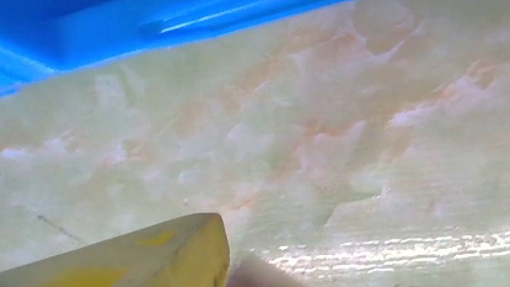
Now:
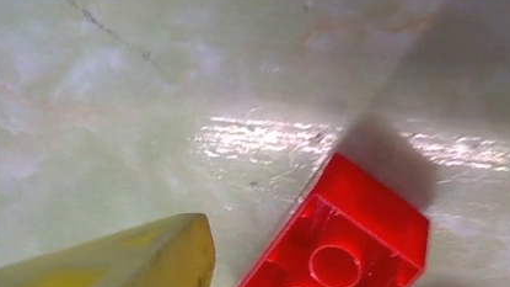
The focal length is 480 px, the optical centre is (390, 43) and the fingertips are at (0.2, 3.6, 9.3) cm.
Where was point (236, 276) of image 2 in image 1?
out of view
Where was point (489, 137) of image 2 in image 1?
[310, 265]
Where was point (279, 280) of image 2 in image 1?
out of view
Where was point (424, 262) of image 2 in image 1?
out of view
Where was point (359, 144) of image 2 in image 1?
[238, 283]
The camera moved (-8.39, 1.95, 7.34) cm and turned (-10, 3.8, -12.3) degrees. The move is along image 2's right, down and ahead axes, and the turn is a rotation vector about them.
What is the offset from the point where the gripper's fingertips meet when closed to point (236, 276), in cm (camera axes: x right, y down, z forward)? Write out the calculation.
Same point in image 1: out of view, so can't triangulate
Estimated depth: about 14.6 cm
Right of the camera = (x - centre x) * depth / focal length = (236 - 390) * 14.6 / 480 = -4.7 cm
Down from the camera = (y - centre y) * depth / focal length = (276 - 43) * 14.6 / 480 = 7.1 cm
Offset = (right, down, depth) - fingertips = (-4.7, 7.1, 14.6) - (0.2, 3.6, 9.3) = (-4.9, 3.5, 5.3) cm
Would closing now pinch that exact spot? no
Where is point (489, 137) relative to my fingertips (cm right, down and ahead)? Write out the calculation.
Same point in image 1: (310, 265)
Lens distortion: small
With the camera's turn undone = (310, 265) rotated by (10, -3.8, 12.3) degrees = (248, 149)
Shift in x = 248 - 489 = -241 px
Pixels from centre = 248 - 390 = -142 px
Depth = (focal length * move right - pixels from centre * move ahead) / shift = (480 * (-8.39) - (-142) * 7.34) / (-241) = (-4027.2 - (-1042.28)) / (-241) = -2984.92 / (-241) = 12.4 cm
Right of the camera = (x - centre x) * depth / focal length = (489 - 390) * 12.4 / 480 = 2.6 cm
Down from the camera = (y - centre y) * depth / focal length = (137 - 43) * 12.4 / 480 = 2.4 cm
Offset = (right, down, depth) - fingertips = (2.6, 2.4, 12.4) - (0.2, 3.6, 9.3) = (2.4, -1.2, 3.1) cm
Would closing now pinch that exact spot? no
